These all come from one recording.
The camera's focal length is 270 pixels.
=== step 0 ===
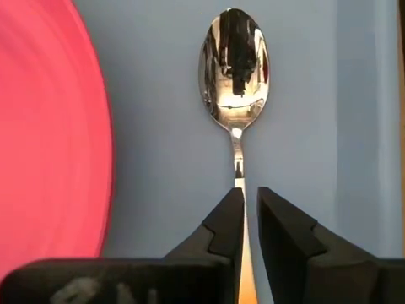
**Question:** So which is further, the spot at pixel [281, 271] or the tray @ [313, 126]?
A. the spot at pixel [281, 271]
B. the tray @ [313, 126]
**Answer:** B. the tray @ [313, 126]

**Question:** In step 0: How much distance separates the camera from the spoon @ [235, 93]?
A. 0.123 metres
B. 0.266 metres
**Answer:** A. 0.123 metres

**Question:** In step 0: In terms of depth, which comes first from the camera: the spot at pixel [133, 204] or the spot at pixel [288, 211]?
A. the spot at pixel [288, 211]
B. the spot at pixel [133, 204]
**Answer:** A. the spot at pixel [288, 211]

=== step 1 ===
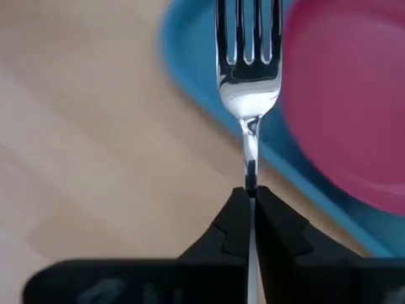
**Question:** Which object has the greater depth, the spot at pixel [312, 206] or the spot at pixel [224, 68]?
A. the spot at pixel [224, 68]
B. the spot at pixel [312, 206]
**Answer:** B. the spot at pixel [312, 206]

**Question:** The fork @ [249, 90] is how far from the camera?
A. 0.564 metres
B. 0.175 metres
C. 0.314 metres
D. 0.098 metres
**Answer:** D. 0.098 metres

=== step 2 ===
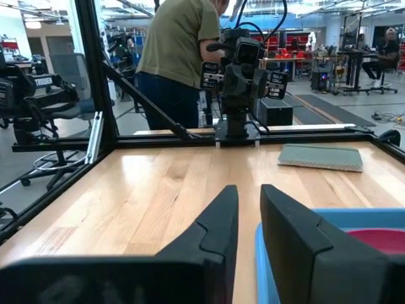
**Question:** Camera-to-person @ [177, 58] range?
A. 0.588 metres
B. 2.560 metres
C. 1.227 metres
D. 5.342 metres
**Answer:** C. 1.227 metres

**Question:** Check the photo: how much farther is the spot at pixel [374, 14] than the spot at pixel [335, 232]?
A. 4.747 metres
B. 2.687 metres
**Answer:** A. 4.747 metres

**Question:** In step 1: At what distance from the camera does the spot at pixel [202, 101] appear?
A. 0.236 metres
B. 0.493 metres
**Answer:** A. 0.236 metres

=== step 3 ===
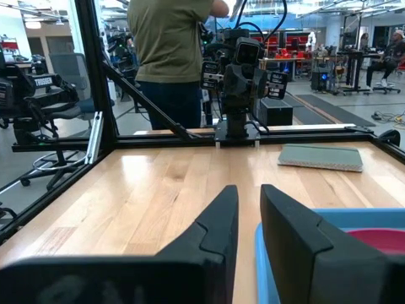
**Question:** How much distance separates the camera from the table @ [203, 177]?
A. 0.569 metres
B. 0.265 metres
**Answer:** A. 0.569 metres

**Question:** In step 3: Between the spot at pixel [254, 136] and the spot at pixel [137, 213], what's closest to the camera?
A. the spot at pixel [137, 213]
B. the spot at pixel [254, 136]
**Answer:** A. the spot at pixel [137, 213]

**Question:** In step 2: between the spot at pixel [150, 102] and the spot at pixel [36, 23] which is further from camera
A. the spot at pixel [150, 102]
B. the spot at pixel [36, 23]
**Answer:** B. the spot at pixel [36, 23]

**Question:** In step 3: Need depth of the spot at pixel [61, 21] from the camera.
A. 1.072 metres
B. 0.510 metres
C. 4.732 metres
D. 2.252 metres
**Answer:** C. 4.732 metres

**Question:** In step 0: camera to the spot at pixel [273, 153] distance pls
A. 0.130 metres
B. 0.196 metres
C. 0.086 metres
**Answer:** A. 0.130 metres

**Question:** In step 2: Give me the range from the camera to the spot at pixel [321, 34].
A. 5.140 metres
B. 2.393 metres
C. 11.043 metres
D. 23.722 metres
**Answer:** A. 5.140 metres

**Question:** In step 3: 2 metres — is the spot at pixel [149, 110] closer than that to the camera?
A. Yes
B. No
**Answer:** A. Yes

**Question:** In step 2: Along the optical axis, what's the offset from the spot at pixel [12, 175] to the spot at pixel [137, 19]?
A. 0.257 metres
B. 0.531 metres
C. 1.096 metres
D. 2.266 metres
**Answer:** D. 2.266 metres

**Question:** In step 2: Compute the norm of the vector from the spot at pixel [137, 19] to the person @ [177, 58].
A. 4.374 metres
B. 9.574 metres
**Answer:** A. 4.374 metres

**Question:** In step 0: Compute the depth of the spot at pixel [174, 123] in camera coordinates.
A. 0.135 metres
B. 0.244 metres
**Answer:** A. 0.135 metres

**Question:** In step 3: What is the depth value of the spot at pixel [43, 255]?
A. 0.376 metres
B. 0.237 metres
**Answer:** A. 0.376 metres

